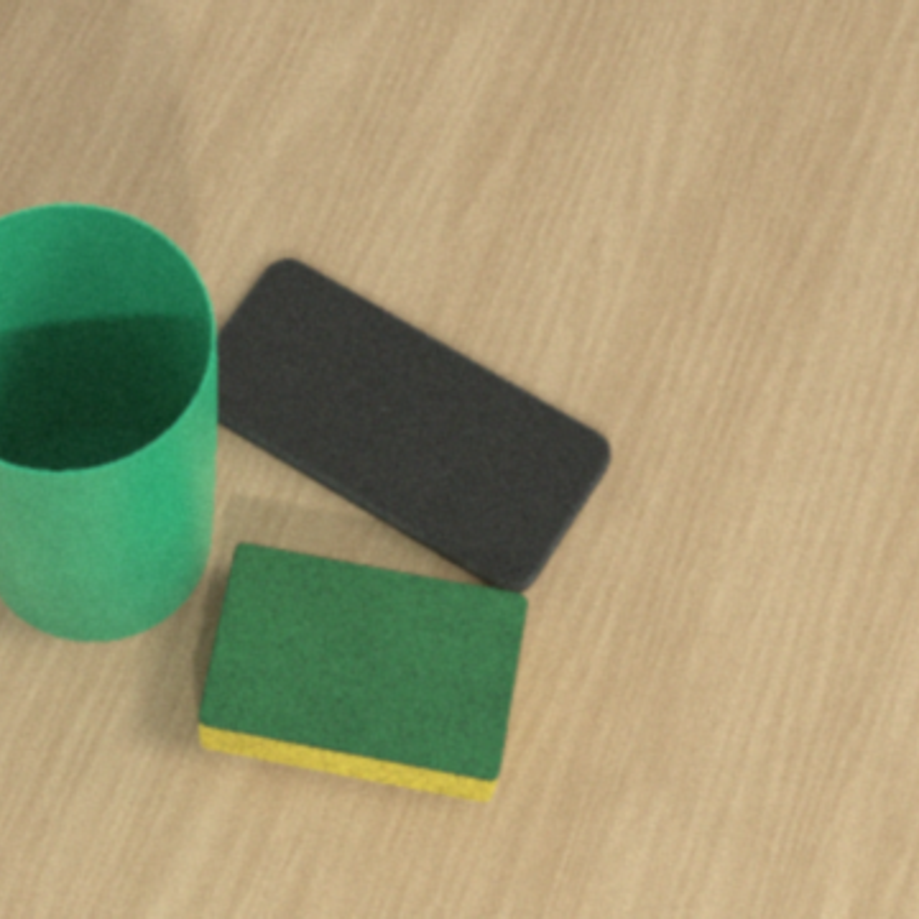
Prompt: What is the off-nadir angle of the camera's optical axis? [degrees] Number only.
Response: 24

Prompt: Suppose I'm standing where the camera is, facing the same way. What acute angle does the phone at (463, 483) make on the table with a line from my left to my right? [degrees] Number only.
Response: 31

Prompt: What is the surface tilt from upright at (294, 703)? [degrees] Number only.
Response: 90

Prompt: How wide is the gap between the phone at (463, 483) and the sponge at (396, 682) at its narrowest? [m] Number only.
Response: 0.01

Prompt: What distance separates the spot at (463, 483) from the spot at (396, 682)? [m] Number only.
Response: 0.09

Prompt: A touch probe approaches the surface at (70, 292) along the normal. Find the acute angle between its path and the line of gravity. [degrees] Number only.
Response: 89

